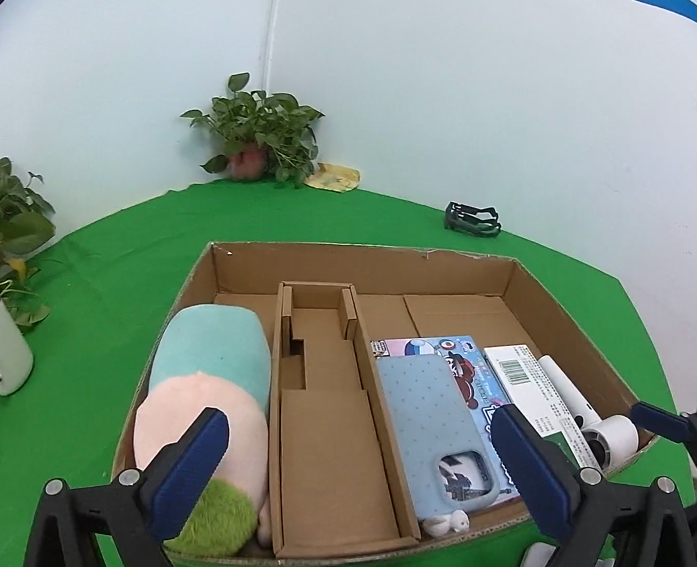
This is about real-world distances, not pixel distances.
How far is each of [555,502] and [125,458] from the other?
0.678 ft

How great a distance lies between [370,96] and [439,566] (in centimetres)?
107.4

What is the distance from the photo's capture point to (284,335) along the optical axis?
0.961ft

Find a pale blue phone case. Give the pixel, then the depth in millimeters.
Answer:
[430,421], 217 millimeters

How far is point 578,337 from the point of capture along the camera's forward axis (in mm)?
294

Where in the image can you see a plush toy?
(208, 370)

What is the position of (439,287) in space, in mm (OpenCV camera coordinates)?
(132, 5, 448)

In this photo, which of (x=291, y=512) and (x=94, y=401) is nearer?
(x=291, y=512)

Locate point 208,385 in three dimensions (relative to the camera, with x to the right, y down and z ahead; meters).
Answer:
(-0.082, 0.058, 0.166)

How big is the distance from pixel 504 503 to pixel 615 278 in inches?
34.39

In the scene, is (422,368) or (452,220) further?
(452,220)

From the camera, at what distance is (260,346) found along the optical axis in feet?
0.725

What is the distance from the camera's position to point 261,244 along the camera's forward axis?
39.0 cm

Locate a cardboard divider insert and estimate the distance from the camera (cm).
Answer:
(327, 421), 21.2 cm

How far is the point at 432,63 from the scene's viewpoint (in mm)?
736

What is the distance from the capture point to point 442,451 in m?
0.195

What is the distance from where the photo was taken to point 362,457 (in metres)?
0.188

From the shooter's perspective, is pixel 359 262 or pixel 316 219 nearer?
pixel 359 262

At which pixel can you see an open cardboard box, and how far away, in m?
[564, 318], 0.323 m

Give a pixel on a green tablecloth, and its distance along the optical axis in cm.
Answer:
(100, 287), 42.2 cm

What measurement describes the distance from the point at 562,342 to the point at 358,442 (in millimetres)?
287

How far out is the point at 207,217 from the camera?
0.701 meters
